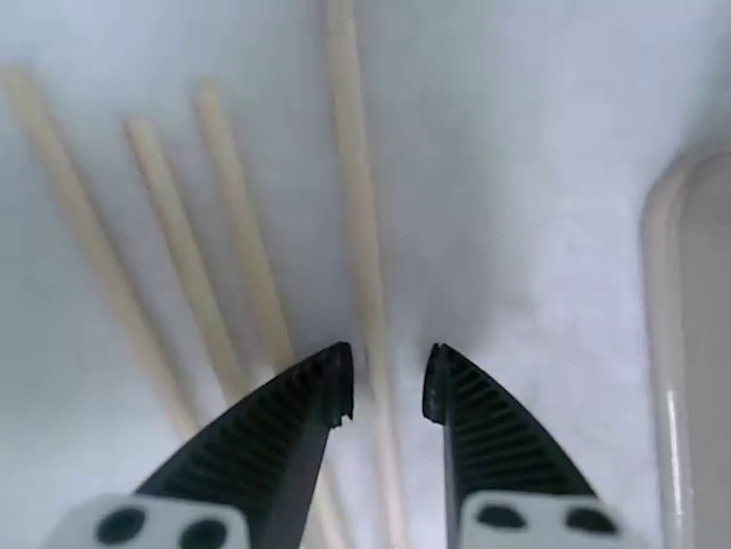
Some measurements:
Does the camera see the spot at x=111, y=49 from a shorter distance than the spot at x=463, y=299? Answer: Yes.
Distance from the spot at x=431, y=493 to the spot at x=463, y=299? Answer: roughly 0.054 m
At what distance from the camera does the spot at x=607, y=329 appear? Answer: About 0.138 m.
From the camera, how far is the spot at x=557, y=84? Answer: About 0.125 m.
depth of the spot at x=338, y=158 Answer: It's 0.120 m away.
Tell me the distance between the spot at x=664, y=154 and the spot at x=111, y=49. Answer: roughly 0.132 m
